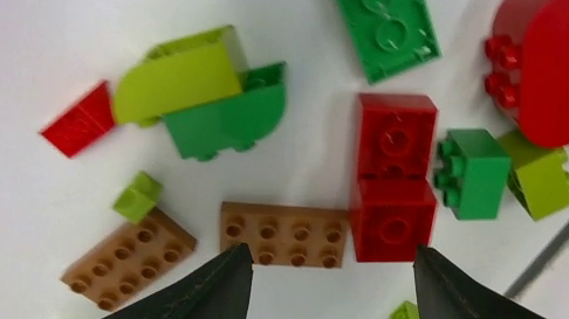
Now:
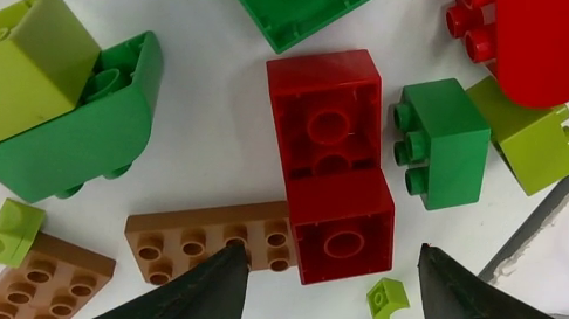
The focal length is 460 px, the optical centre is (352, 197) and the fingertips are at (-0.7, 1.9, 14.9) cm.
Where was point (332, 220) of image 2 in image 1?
[393, 205]
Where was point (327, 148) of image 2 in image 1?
[391, 159]
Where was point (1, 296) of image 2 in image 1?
[109, 250]
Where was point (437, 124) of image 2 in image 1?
[473, 151]
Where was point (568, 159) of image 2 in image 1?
[566, 193]
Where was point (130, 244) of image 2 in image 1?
[220, 222]
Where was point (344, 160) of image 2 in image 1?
[402, 171]
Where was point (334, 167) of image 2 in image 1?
[393, 176]
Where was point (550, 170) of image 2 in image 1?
[553, 200]
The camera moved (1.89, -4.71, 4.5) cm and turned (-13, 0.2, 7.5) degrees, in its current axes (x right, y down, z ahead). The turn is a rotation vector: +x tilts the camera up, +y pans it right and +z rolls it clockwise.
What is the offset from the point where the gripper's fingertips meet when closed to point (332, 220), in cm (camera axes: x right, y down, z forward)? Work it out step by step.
Same point in image 1: (393, 205)
Lens distortion: small
Corrected for the turn = (393, 205) rotated by (13, -0.2, -7.5) degrees = (386, 94)
Shift in y = 94 - 220 = -126 px
Pixels from centre = 94 - 197 = -103 px
Depth = (focal length * move down - pixels from centre * move ahead) / shift = (460 * (-4.71) - (-103) * 4.5) / (-126) = (-2166.6 - (-463.5)) / (-126) = -1703.1 / (-126) = 13.5 cm
Right of the camera = (x - centre x) * depth / focal length = (332 - 352) * 13.5 / 460 = -0.6 cm
Down from the camera = (y - centre y) * depth / focal length = (220 - 197) * 13.5 / 460 = 0.7 cm
From the fingertips = (right, down, depth) - fingertips = (-0.6, 0.7, 13.5) - (-0.7, 1.9, 14.9) = (0.1, -1.2, -1.4) cm
Is that point where the fingertips would close? maybe
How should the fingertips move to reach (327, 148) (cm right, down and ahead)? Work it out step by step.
Same point in image 1: (391, 159)
Lens distortion: small
Corrected for the turn = (391, 159) rotated by (13, -0.2, -7.5) degrees = (379, 45)
Shift in y = 45 - 148 = -103 px
Pixels from centre = 45 - 197 = -152 px
Depth = (focal length * move down - pixels from centre * move ahead) / shift = (460 * (-4.71) - (-152) * 4.5) / (-103) = (-2166.6 - (-684)) / (-103) = -1482.6 / (-103) = 14.4 cm
Right of the camera = (x - centre x) * depth / focal length = (327 - 352) * 14.4 / 460 = -0.8 cm
Down from the camera = (y - centre y) * depth / focal length = (148 - 197) * 14.4 / 460 = -1.5 cm
From the fingertips = (right, down, depth) - fingertips = (-0.8, -1.5, 14.4) - (-0.7, 1.9, 14.9) = (-0.1, -3.4, -0.5) cm
Is that point where the fingertips would close? no
